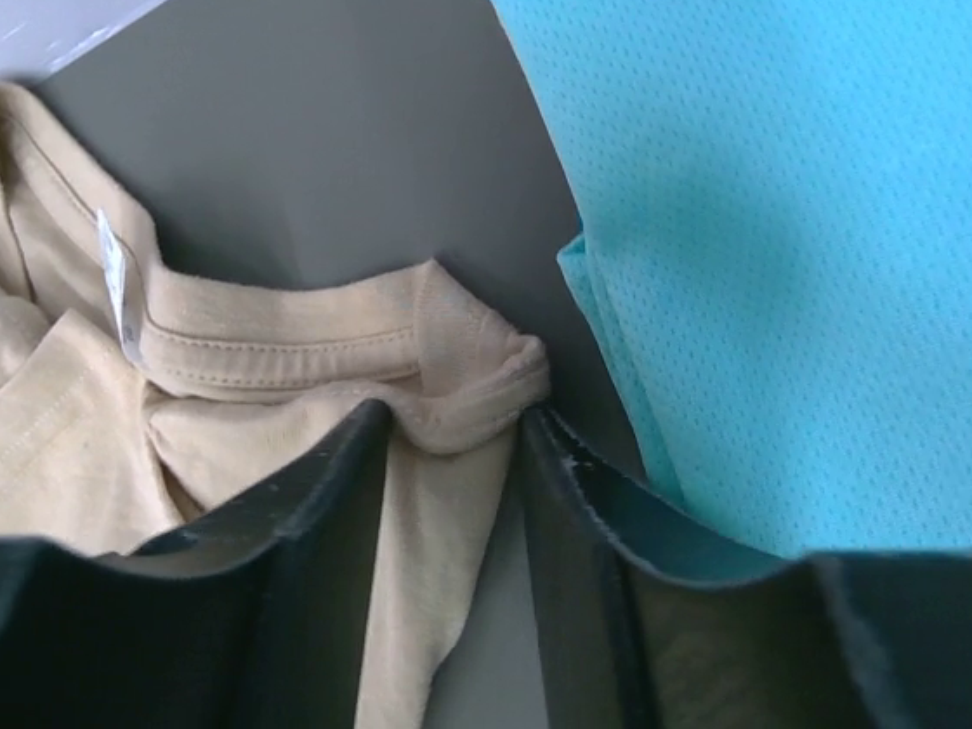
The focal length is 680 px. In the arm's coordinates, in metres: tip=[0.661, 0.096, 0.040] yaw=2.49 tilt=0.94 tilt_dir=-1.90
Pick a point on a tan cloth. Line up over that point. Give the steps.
Tan cloth: pixel (45, 434)
Where the gripper would land: (451, 412)
Error right in the picture ≈ -0.110 m
Error up in the picture ≈ -0.011 m
Picture right, in the arm's axes = (cos(yaw), sin(yaw)) = (cos(2.49), sin(2.49)) = (-0.795, 0.606)
Picture up, in the arm's axes = (-sin(yaw), cos(yaw)) = (-0.606, -0.795)
Move = error right * picture right + error up * picture up = -0.110 * (-0.795, 0.606) + (-0.011) * (-0.606, -0.795) = (0.094, -0.058) m
Target = tip + move = (0.661, 0.096) + (0.094, -0.058) = (0.755, 0.038) m
Distance to move = sqrt(0.094^2 + (-0.058)^2) = 0.110 m
Lined up already (within 0.02 m)? 0.110 >= 0.02, so no
